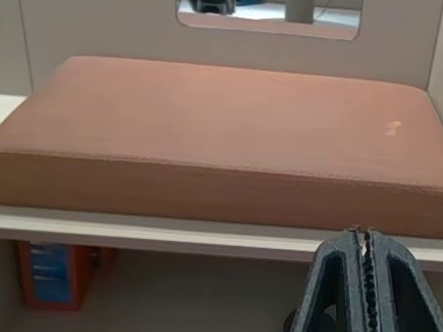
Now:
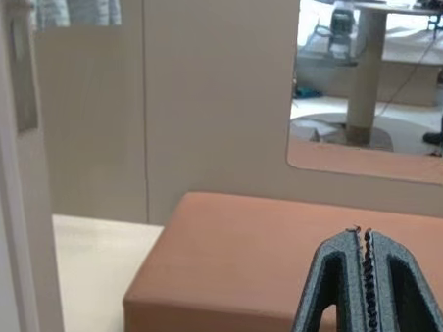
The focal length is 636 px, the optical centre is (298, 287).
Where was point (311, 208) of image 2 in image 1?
[206, 69]
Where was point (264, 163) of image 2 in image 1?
[152, 21]
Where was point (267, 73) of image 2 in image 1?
out of view
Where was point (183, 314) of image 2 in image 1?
[45, 165]
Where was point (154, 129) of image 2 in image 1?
out of view
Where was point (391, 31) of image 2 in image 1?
out of view
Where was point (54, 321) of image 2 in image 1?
out of view
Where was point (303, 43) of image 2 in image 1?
out of view
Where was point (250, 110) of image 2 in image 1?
out of view
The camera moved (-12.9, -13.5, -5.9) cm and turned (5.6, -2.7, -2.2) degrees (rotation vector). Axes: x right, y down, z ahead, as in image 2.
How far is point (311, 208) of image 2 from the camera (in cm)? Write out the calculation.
In image 1: (206, 69)
Lens distortion: small
Without the rotation = (206, 69) rotated by (-5.6, 2.7, 2.2) degrees = (246, 135)
Parallax in y = 135 − 208 = -73 px
Pixels from centre = 135 − 287 = -152 px
Depth = (focal length × move down − pixels from centre × move ahead) ÷ parallax = (636 × (-13.5) − (-152) × (-5.9)) ÷ (-73) = (-8586 − 896.8) ÷ (-73) = -9482.8 ÷ (-73) = 129.9 cm
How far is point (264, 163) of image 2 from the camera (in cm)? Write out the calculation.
In image 1: (152, 21)
Lens distortion: small
Without the rotation = (152, 21) rotated by (-5.6, 2.7, 2.2) degrees = (196, 89)
Parallax in y = 89 − 163 = -74 px
Pixels from centre = 89 − 287 = -198 px
Depth = (focal length × move down − pixels from centre × move ahead) ÷ parallax = (636 × (-13.5) − (-198) × (-5.9)) ÷ (-74) = (-8586 − 1168.2) ÷ (-74) = -9754.2 ÷ (-74) = 131.8 cm
